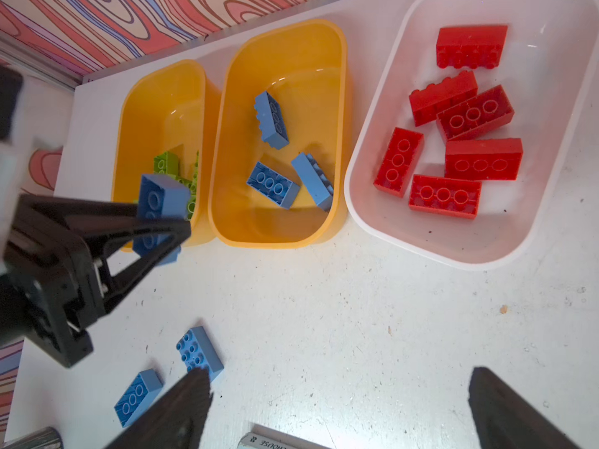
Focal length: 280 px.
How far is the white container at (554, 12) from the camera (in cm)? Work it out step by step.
Physical size: about 16.4 cm
Opposite edges: (382, 75), (569, 142)
Size in the image = sqrt((569 - 382)^2 + (142 - 75)^2) = 199 px
Depth = focal length * physical size / size in the image = 280 * 16.4 / 199 = 23.1 cm
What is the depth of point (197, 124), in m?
0.45
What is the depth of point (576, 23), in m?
0.24
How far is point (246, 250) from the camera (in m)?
0.38
